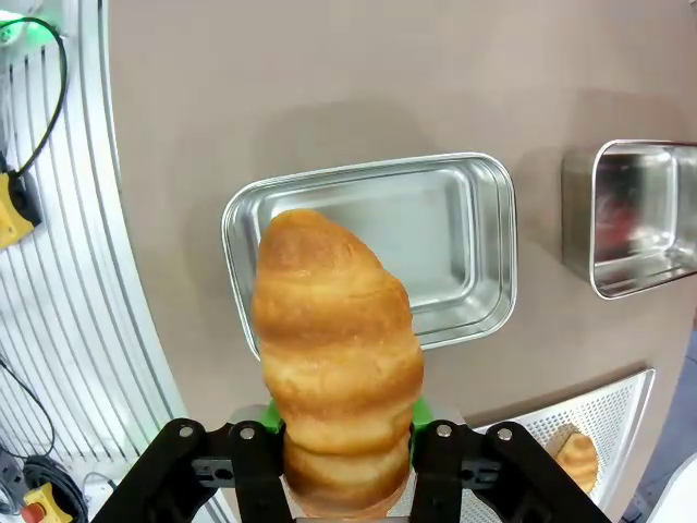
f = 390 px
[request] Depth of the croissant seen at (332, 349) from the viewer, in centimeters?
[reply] 9.8 cm
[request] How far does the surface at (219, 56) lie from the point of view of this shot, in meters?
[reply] 0.243 m
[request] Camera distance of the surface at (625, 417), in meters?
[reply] 0.391 m
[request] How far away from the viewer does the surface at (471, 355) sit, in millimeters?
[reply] 334 mm
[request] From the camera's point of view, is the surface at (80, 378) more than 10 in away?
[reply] yes
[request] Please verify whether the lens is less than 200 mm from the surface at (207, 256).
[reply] no
